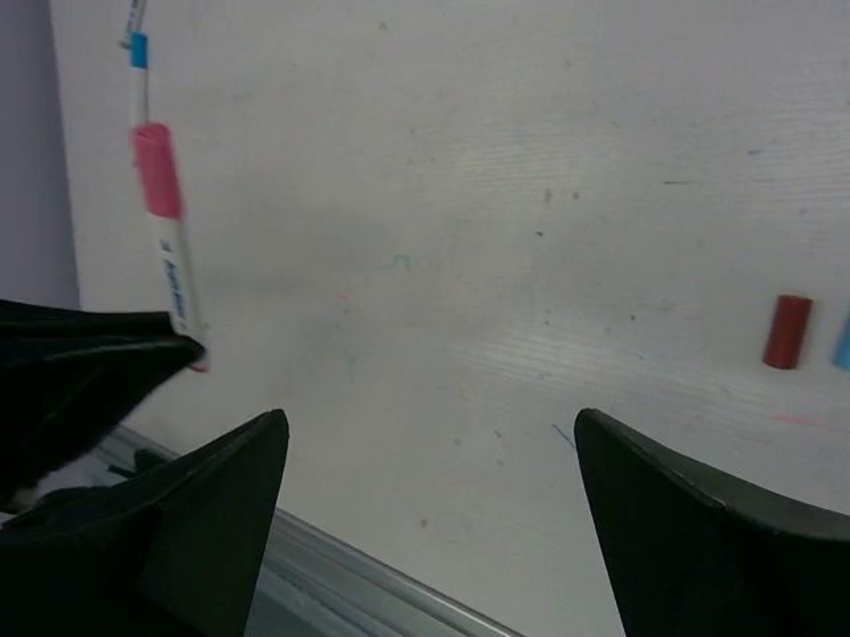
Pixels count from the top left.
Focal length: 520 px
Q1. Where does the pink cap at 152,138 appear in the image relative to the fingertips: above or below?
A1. In the image, the pink cap at 152,138 is above the fingertips.

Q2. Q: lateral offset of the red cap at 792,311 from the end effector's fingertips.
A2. It's 15 cm right.

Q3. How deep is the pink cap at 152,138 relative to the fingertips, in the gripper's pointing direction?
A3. Approx. 6 cm.

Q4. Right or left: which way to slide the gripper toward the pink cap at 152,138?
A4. Left, judging by the image.

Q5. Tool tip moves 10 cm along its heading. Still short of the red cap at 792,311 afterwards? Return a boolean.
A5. false

